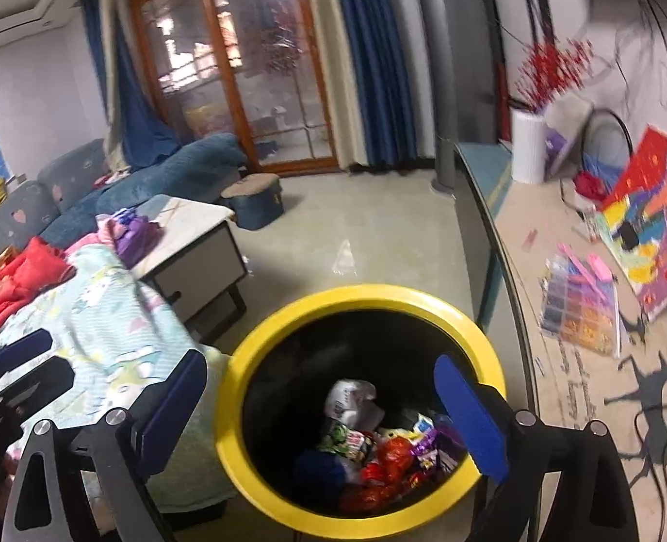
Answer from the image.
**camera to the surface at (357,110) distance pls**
About 1.68 m.

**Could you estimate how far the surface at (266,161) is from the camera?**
Approximately 2.48 m.

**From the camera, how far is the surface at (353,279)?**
I'd estimate 1.19 m.

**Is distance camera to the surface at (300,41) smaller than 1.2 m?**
no

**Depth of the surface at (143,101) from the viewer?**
Close to 1.94 m.

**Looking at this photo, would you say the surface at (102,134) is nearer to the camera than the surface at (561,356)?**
no

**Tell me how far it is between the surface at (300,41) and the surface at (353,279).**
Straight line: 1.86 m.

